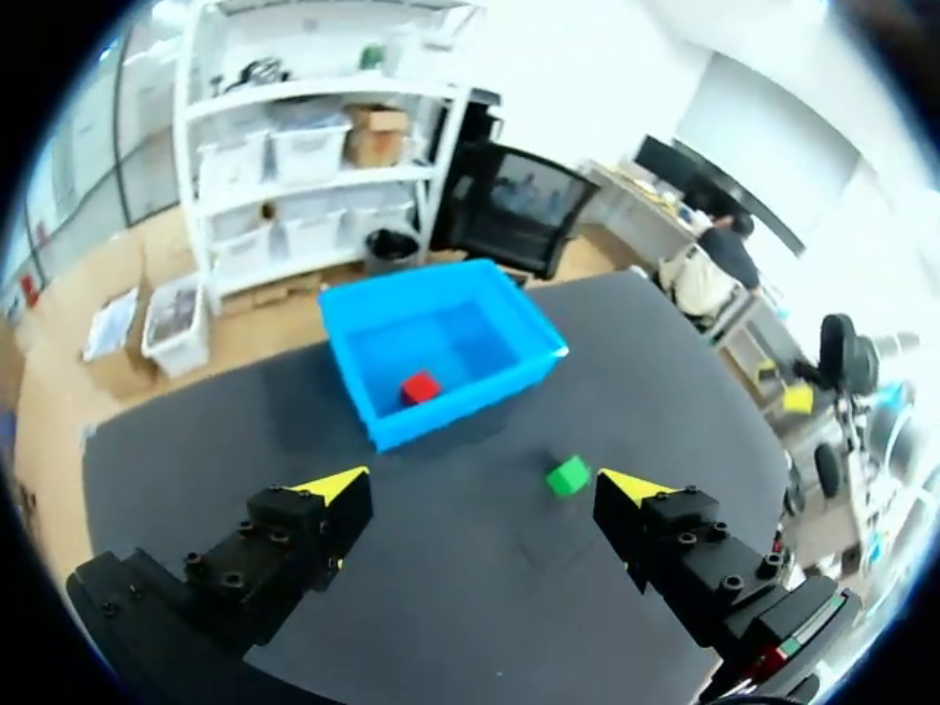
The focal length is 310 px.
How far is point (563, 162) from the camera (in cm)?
216.2
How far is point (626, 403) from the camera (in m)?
0.417
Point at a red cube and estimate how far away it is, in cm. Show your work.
Location: (422, 388)
Endpoints: (403, 396), (436, 380)
Size in pixels = √((436 − 403)² + (396 − 380)²) = 37 px
True size ≈ 3.7 cm
Depth = focal length × true size ÷ size in pixels = 310 × 3.7 ÷ 37 = 31.0 cm
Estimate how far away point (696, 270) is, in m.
1.482
